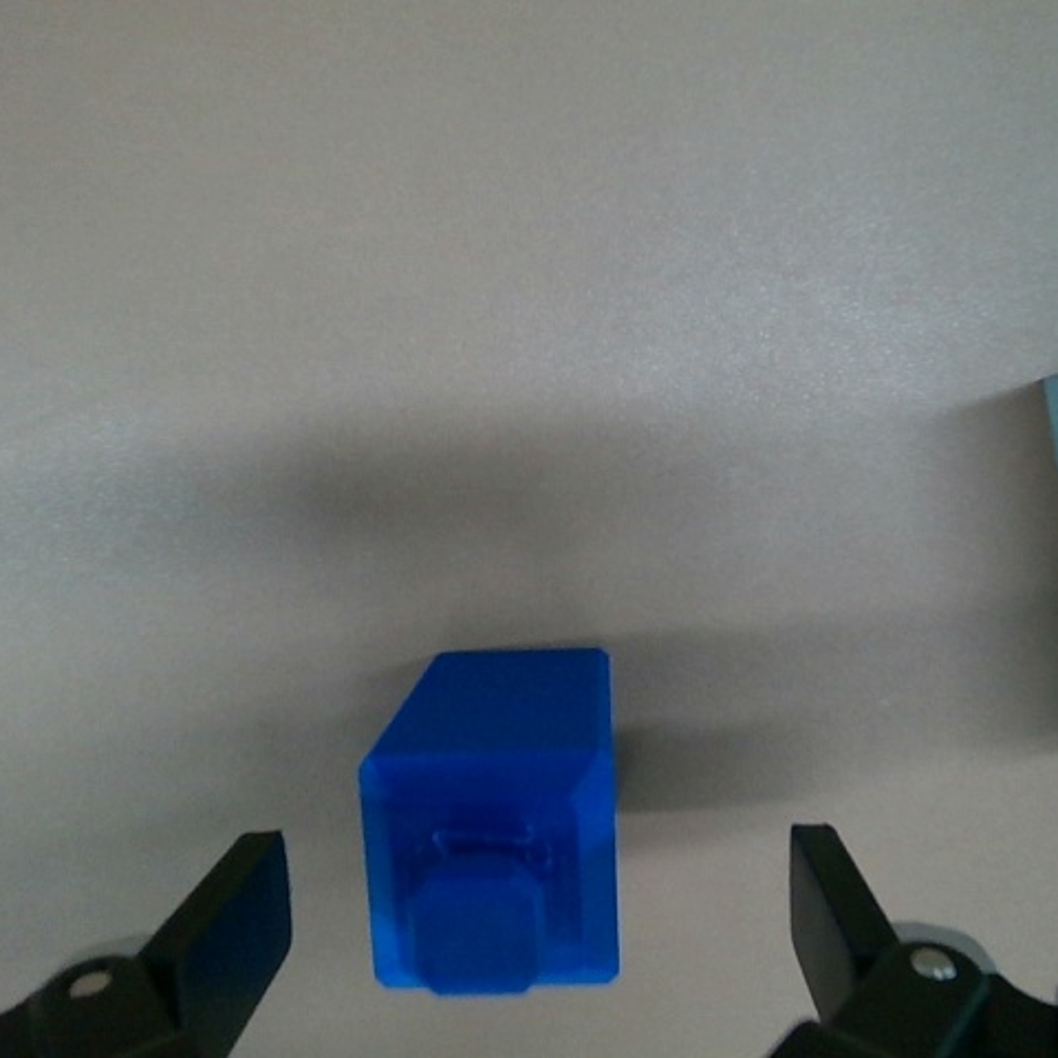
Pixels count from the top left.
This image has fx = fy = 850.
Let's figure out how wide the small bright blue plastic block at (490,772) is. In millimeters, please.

My estimate is 45 millimeters.

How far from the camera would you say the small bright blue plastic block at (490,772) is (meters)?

Looks like 0.152 meters.

